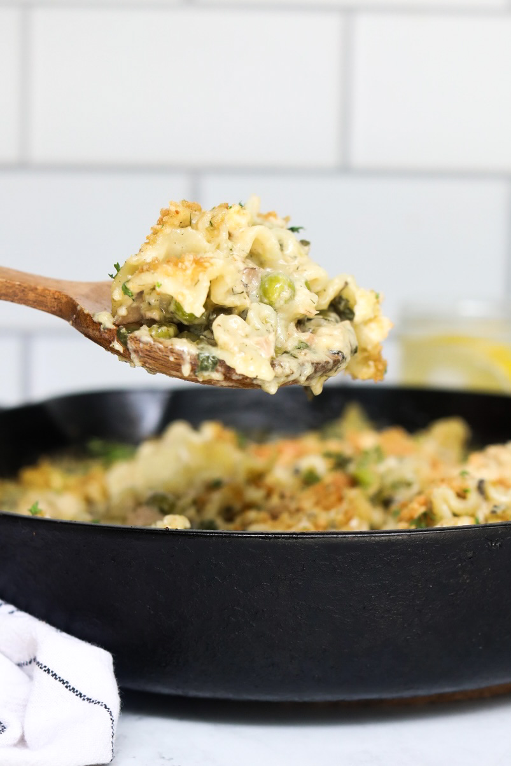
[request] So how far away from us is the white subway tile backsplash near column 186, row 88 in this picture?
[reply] approx. 73.3 cm
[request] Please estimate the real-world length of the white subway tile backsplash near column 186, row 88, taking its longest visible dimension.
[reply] approx. 15.2 cm
